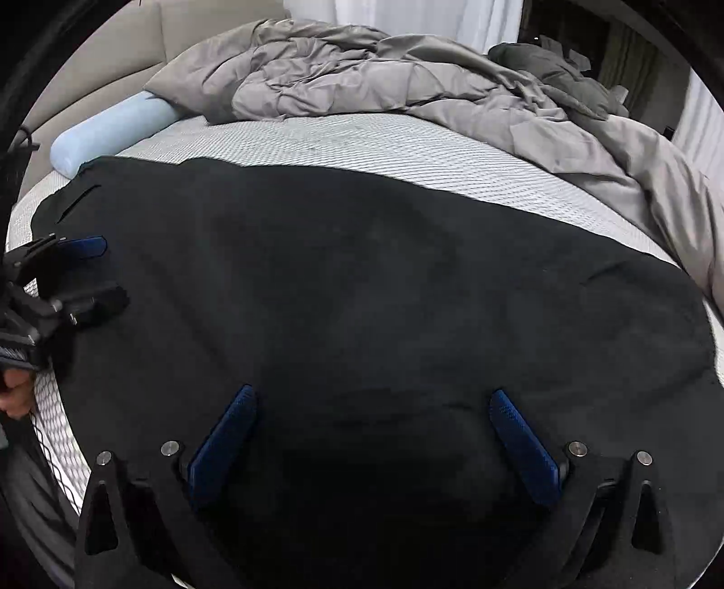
Query: So how far away from us is the spot at (396,266) in this picture?
Result: Its depth is about 15.4cm.
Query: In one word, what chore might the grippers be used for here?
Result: folding
Query: Which lies at the greater depth: the spot at (316,450) or the spot at (323,551)?
Result: That's the spot at (316,450).
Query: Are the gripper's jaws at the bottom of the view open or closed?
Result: wide open
Query: Is the spot at (451,445) at a shallower depth than the crumpled grey duvet at (407,82)?
Result: Yes
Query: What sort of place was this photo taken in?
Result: It looks like a bedroom, with a dark cloth spread out on a bed.
